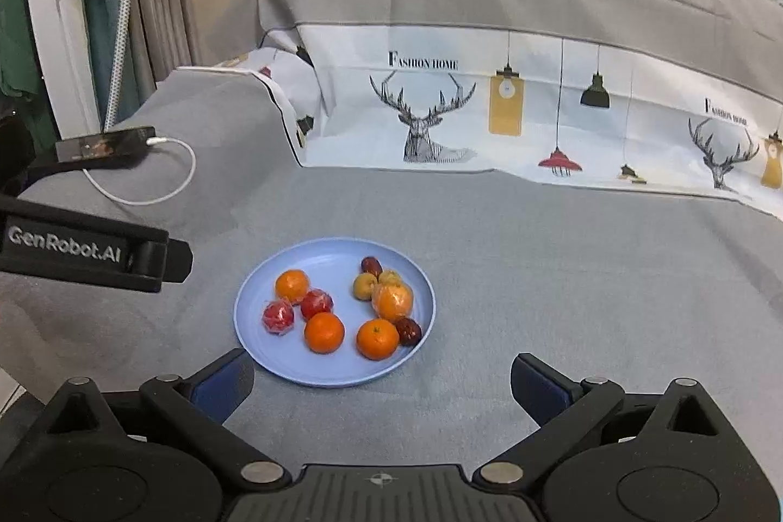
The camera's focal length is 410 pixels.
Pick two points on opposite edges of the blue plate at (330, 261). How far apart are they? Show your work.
Actual size ≈ 20.0 cm
Edges: (233, 312), (435, 312)
Apparent size = 435 - 233 = 202 px
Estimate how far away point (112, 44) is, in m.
0.700
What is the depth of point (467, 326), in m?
0.402
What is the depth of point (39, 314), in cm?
25.1
